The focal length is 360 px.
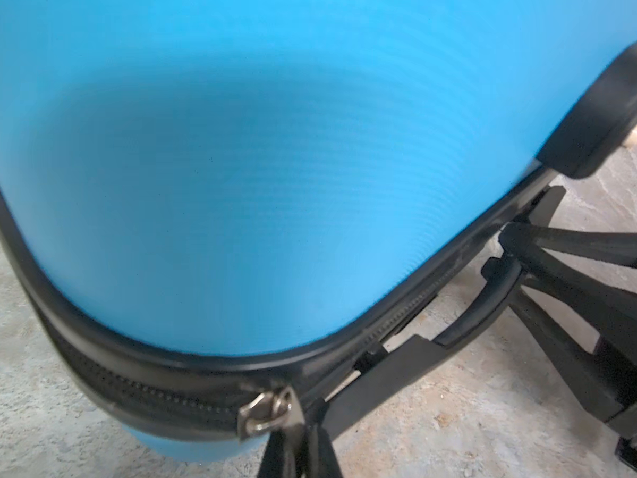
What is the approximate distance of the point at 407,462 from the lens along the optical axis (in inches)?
6.91

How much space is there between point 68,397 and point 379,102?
0.597 ft

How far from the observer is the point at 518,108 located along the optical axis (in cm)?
8.7

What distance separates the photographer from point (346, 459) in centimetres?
16.9

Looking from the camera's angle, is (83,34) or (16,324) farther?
(16,324)

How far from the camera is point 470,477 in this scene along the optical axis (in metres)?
0.179

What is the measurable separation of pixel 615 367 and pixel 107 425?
237 millimetres

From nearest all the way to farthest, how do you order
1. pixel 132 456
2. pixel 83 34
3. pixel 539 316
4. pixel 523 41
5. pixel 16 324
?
1. pixel 83 34
2. pixel 523 41
3. pixel 132 456
4. pixel 16 324
5. pixel 539 316

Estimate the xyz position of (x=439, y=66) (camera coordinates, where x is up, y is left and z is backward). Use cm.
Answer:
(2.5, -1.8, -5.6)

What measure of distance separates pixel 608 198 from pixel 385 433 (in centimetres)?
35.1

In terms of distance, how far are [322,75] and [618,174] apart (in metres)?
0.497

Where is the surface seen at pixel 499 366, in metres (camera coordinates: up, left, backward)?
(-0.071, -0.107, -0.223)

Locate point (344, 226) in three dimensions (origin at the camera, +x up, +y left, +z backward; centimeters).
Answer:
(0.2, -0.4, -6.5)

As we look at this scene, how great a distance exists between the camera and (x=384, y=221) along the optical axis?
73 millimetres

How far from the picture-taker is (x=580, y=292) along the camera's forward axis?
17.8 cm

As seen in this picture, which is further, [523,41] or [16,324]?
[16,324]

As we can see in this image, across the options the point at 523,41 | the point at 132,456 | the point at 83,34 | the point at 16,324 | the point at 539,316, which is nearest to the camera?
the point at 83,34

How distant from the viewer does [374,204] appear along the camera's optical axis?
0.066 m

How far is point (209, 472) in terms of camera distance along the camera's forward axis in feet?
0.497

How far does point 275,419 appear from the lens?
8.5 centimetres

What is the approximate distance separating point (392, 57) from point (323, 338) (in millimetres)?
65

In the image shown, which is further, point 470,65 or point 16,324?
point 16,324
